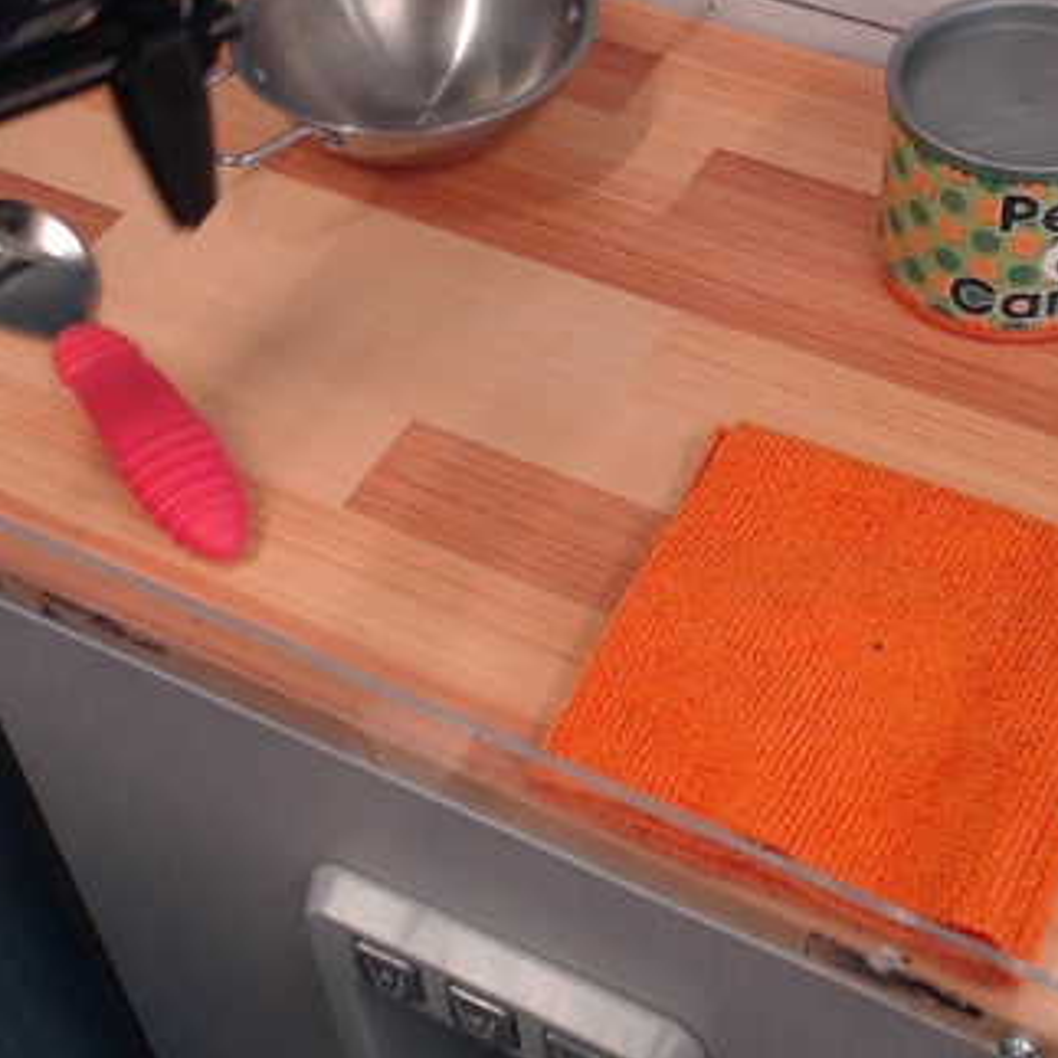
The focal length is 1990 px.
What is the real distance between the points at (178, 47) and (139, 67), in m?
0.009
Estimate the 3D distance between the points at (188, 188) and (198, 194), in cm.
0.3
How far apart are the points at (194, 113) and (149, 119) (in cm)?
1.0
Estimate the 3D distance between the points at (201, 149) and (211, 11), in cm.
3.0
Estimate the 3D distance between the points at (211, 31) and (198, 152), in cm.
2.6
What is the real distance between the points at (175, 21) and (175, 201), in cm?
4.3
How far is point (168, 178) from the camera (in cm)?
42.5
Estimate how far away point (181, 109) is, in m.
0.415
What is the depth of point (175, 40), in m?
0.403
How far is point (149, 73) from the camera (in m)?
0.405
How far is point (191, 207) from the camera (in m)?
0.433
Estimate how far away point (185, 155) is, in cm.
42.3
